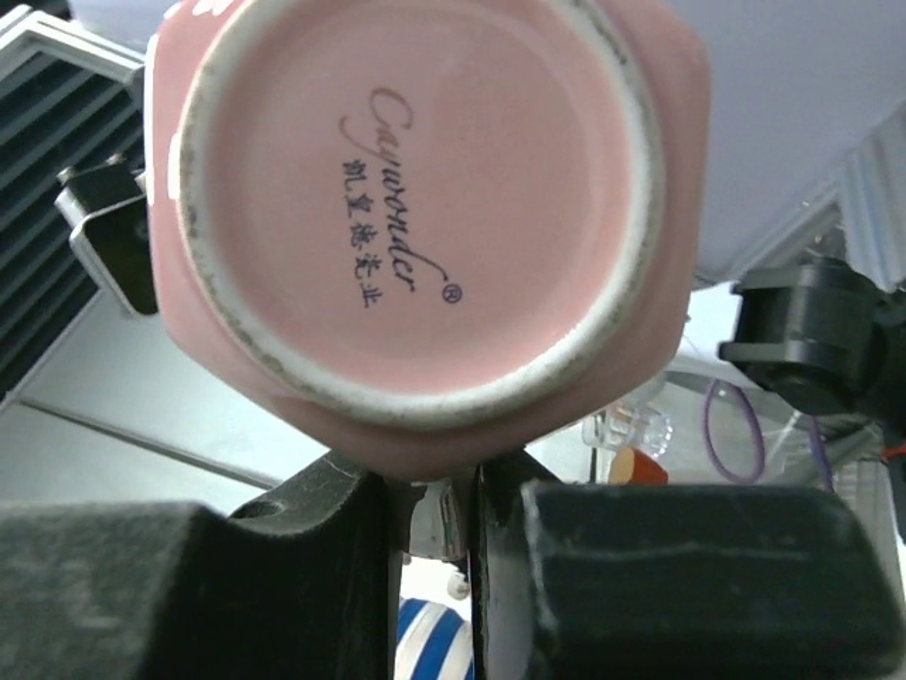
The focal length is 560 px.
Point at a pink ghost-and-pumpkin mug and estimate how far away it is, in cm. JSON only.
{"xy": [426, 206], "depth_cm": 6.6}
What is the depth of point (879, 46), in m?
0.47
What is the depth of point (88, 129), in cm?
274.7
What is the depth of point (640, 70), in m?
0.07
